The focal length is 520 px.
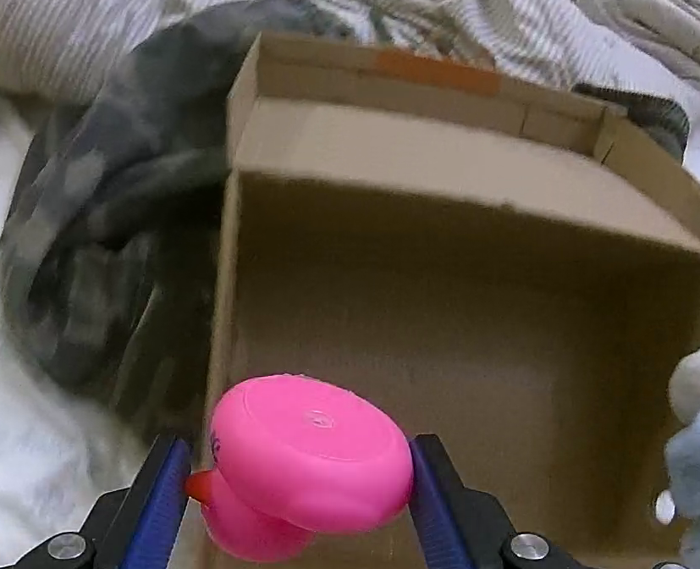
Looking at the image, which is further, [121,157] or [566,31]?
[566,31]

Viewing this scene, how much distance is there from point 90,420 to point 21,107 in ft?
1.013

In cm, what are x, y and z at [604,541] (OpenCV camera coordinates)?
(18.4, 17.5, 30.2)

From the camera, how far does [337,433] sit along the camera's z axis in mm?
106

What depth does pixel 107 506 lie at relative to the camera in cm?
8.5

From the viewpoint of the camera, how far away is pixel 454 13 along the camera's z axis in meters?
0.463

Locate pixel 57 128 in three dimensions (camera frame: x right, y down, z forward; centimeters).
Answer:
(-23.0, -12.9, 35.6)

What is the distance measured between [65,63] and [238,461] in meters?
0.379

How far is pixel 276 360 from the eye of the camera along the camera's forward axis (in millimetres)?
298

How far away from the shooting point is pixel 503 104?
38.7 centimetres

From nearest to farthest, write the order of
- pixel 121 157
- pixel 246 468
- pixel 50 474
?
pixel 246 468 < pixel 50 474 < pixel 121 157

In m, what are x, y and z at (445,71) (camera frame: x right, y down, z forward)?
(0.076, -0.162, 0.372)

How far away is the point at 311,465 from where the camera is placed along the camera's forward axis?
9.5 centimetres

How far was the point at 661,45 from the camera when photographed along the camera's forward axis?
0.708m

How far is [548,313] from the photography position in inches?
13.55

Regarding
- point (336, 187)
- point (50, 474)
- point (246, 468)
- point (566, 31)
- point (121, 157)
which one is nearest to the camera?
point (246, 468)

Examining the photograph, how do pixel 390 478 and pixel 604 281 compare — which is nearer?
pixel 390 478

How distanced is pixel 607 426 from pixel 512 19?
14.76 inches

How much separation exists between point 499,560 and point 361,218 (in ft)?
0.644

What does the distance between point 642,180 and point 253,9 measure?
0.329 m

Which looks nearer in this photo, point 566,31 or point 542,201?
point 542,201

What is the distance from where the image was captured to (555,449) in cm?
31.6

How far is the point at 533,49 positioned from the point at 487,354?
0.302 meters
